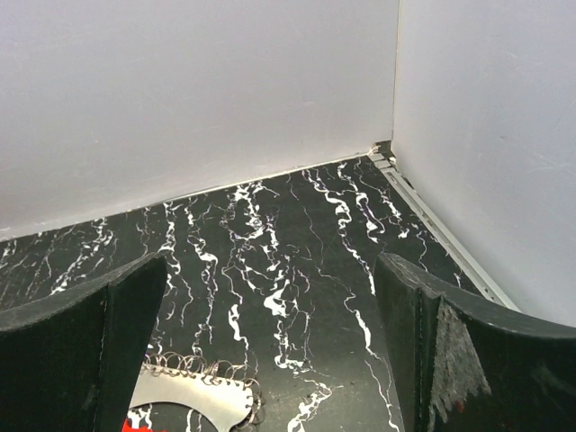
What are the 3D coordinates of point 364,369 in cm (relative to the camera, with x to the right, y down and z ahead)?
(7.7, 15.2, 35.8)

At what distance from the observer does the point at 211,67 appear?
0.568m

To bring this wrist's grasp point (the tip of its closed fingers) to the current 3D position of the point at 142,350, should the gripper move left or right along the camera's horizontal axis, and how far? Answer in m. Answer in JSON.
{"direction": "left", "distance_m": 0.042}

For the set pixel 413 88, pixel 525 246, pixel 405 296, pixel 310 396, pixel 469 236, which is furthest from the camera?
pixel 413 88

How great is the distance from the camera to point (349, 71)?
610mm

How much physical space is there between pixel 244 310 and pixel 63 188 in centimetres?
42.8

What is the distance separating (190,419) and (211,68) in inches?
19.45

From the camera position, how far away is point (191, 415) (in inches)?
13.63

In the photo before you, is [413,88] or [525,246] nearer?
[525,246]

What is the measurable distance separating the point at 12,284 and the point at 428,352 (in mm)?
632

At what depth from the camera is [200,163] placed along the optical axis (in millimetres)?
656

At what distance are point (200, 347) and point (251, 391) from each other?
83mm

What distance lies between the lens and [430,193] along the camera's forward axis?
582 mm

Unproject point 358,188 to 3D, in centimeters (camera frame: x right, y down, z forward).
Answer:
(11.8, -5.2, 59.8)

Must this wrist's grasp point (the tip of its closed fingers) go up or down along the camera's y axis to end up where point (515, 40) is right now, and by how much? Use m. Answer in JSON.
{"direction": "up", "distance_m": 0.188}

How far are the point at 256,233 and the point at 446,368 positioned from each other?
0.468 m

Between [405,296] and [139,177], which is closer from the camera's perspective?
[405,296]

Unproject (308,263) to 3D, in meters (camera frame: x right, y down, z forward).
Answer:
(0.027, 0.060, 0.483)

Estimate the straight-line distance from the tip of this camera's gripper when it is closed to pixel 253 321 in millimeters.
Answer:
292

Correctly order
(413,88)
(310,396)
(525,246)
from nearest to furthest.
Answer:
(310,396) → (525,246) → (413,88)

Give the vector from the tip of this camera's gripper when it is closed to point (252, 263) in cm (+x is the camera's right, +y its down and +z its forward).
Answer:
(-4.3, 4.5, 34.8)

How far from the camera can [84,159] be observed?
0.607 metres

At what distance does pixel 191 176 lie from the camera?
66.6cm

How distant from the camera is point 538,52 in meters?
0.314

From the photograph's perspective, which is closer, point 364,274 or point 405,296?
point 405,296

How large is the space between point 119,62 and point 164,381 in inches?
18.18

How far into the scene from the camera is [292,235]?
530 millimetres
